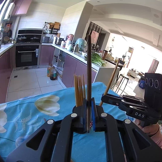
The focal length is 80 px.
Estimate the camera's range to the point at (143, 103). Roughly 14.3 centimeters from the viewpoint.
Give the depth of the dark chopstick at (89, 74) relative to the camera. Its depth is about 11.5 centimeters.
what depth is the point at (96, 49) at 262.0 centimeters from the camera.
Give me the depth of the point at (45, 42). Its depth is about 197.9 centimeters.
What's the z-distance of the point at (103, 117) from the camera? I'd say 7.1 centimeters.
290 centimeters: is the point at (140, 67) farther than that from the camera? Yes
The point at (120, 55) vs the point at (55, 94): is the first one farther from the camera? Yes
